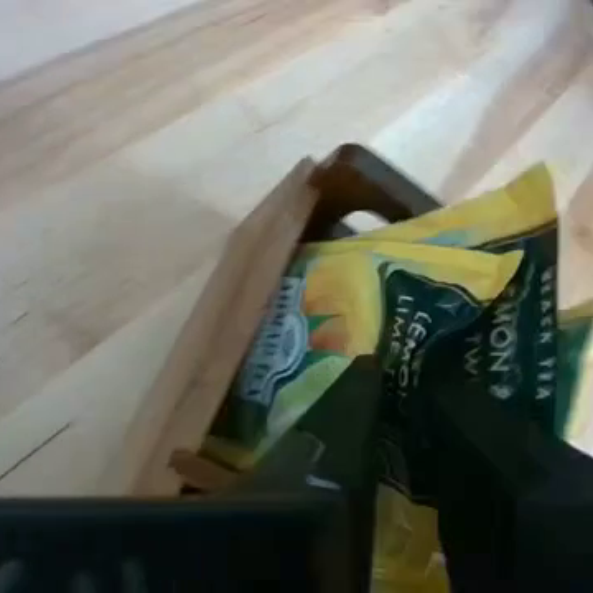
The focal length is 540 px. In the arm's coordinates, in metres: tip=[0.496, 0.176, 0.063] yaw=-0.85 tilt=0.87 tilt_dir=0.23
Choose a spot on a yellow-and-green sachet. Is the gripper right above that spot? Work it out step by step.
Yellow-and-green sachet: at (410, 305)
Spot straight below the gripper: (273, 427)
Error right in the picture: about -0.003 m
Error up in the picture: about 0.015 m
Picture right, in the arm's axes = (cos(yaw), sin(yaw)) = (cos(-0.85), sin(-0.85)) = (0.660, -0.751)
Picture up, in the arm's axes = (-sin(yaw), cos(yaw)) = (0.751, 0.660)
Move = error right * picture right + error up * picture up = -0.003 * (0.660, -0.751) + 0.015 * (0.751, 0.660) = (0.009, 0.012) m
New position = tip + move = (0.496, 0.176) + (0.009, 0.012) = (0.505, 0.188) m
Length of the move = sqrt(0.009^2 + 0.012^2) = 0.015 m
Lined up (within 0.02 m)? 0.015 < 0.02, so yes
